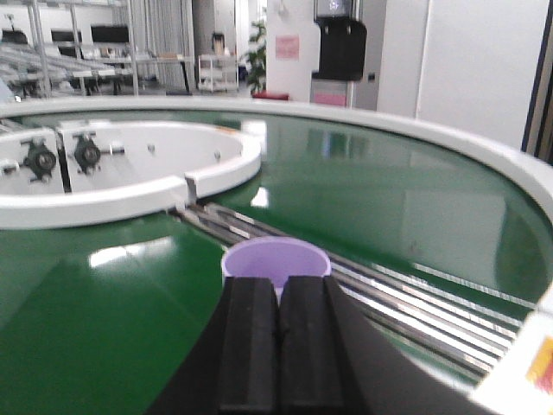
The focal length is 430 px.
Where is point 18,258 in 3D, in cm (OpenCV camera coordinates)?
(-30.2, 8.0, 50.8)

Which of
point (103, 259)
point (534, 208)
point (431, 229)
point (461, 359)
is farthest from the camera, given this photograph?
point (534, 208)

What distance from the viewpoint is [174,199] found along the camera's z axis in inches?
25.91

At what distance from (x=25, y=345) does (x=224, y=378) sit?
1.205 feet

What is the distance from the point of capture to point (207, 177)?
2.299 ft

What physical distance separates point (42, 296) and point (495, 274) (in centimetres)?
48.8

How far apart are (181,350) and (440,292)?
27.2 cm

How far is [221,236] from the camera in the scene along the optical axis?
58.1 cm

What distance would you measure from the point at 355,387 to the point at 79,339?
0.367 metres

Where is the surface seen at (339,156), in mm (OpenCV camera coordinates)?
(148, -83, 988)

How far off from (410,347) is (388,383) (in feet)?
1.117

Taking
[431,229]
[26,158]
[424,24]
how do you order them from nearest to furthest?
[431,229] < [26,158] < [424,24]

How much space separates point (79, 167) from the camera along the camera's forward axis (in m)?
1.056

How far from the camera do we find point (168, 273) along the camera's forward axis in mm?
483

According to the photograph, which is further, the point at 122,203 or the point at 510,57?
the point at 510,57

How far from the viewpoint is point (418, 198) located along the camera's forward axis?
2.380 ft

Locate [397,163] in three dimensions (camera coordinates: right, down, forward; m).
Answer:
(0.267, -0.061, 0.929)

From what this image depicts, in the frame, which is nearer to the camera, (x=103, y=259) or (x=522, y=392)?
(x=522, y=392)

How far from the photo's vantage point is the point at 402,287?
466 mm

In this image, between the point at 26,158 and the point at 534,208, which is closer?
the point at 534,208

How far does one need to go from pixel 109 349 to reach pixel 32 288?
0.474 ft

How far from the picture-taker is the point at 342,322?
95mm

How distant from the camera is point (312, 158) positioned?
0.961 m
